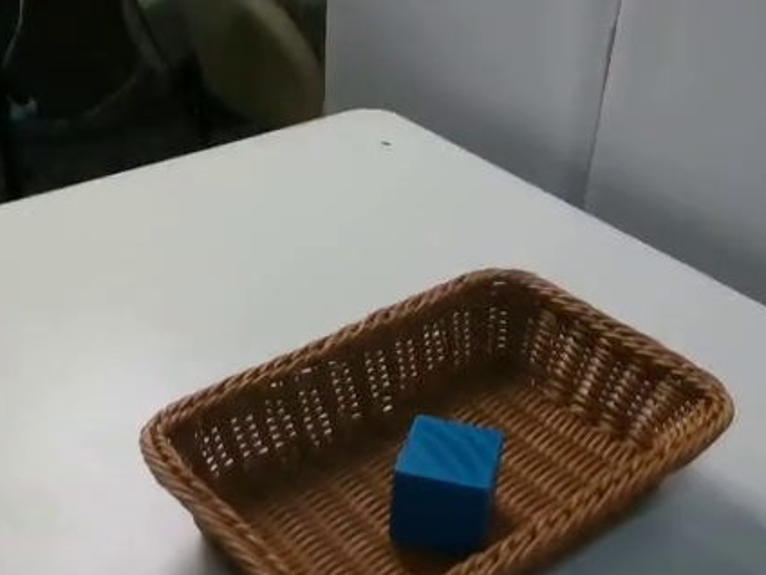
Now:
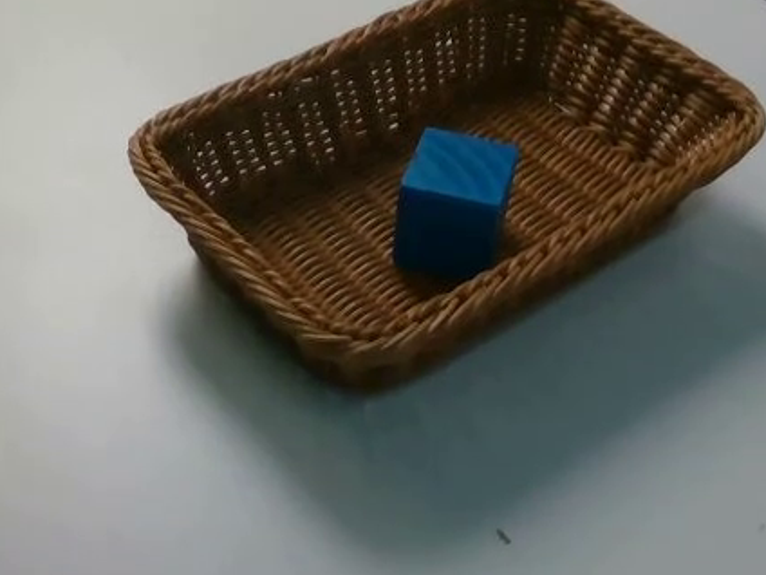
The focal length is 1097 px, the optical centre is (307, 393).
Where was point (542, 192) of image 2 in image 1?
[530, 470]
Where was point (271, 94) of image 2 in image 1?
[273, 384]
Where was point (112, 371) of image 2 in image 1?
out of view
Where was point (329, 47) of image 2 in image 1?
[326, 342]
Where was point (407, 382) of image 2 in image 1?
out of view
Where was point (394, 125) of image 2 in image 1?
[388, 407]
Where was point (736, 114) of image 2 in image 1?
[705, 401]
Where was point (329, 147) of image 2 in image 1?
[327, 429]
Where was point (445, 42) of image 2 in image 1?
[433, 333]
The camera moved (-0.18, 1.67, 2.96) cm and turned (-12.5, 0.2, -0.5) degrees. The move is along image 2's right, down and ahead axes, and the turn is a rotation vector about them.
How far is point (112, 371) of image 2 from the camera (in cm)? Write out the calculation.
Match in image 1: out of view, so can't triangulate
Depth by eye ≈ 53.2 cm
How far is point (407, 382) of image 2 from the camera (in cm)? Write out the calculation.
Match in image 1: out of view, so can't triangulate
Depth by eye ≈ 53.4 cm
